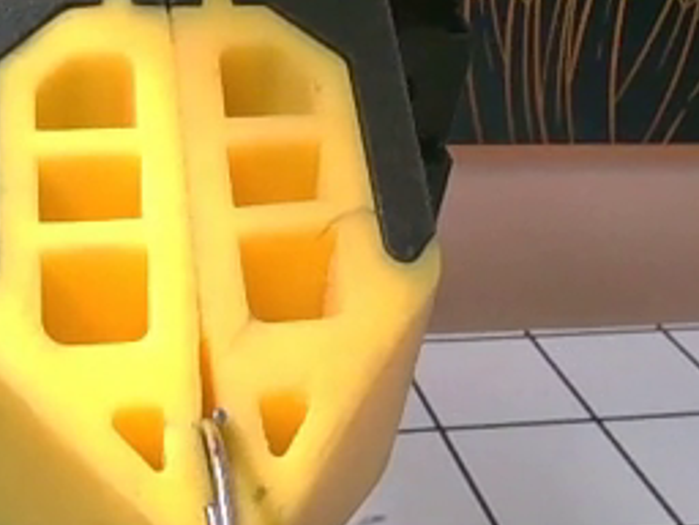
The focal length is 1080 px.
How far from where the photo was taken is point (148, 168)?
107 millimetres

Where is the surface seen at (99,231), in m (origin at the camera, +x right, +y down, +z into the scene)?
(-0.024, -0.003, 0.103)

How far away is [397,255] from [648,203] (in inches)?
30.47

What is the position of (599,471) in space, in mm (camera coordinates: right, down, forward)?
(140, 118, 642)

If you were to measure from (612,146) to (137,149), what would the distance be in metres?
0.75

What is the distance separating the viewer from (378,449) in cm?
11.1

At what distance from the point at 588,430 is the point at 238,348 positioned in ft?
1.98

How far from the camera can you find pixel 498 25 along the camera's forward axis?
759mm

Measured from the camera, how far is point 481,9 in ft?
2.46

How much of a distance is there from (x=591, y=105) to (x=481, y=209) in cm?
10.8

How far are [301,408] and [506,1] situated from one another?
688 mm

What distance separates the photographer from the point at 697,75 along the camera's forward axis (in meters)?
0.82

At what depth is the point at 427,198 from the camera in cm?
11.4

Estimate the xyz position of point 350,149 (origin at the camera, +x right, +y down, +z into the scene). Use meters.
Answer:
(0.000, -0.012, 0.114)

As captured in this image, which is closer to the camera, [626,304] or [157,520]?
[157,520]

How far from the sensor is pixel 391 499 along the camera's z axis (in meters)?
0.60

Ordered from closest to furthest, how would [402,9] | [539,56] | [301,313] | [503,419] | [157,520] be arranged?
[157,520] < [301,313] < [402,9] < [503,419] < [539,56]

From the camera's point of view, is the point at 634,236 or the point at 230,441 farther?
the point at 634,236

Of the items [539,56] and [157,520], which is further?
[539,56]

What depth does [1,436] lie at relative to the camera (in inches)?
3.96

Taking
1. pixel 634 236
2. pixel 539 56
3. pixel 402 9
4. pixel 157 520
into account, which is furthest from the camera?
pixel 634 236

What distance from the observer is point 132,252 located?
0.339 ft
